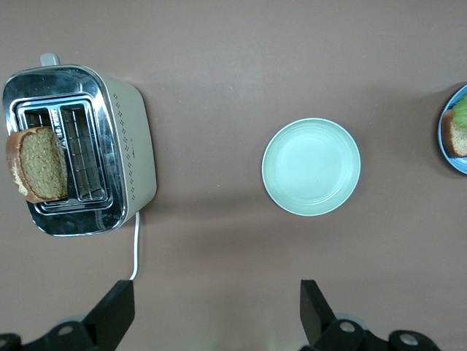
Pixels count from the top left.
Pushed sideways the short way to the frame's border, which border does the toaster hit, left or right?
Left

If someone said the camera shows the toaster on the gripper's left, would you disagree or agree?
Agree

